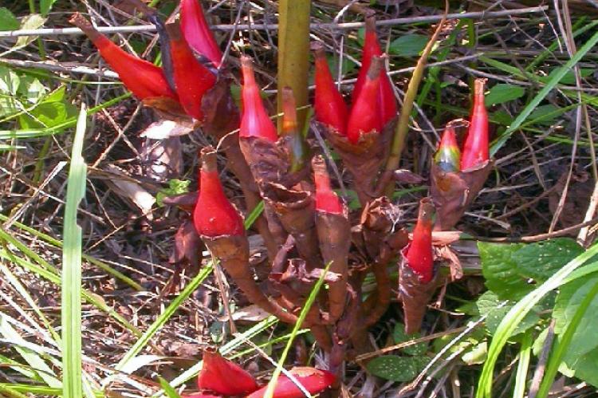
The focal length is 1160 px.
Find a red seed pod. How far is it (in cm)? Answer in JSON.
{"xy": [384, 78], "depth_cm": 48.8}
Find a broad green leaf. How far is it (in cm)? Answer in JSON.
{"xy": [523, 264], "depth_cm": 51.1}
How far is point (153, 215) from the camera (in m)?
0.641
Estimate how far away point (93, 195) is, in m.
0.650
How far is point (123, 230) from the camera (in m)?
0.642
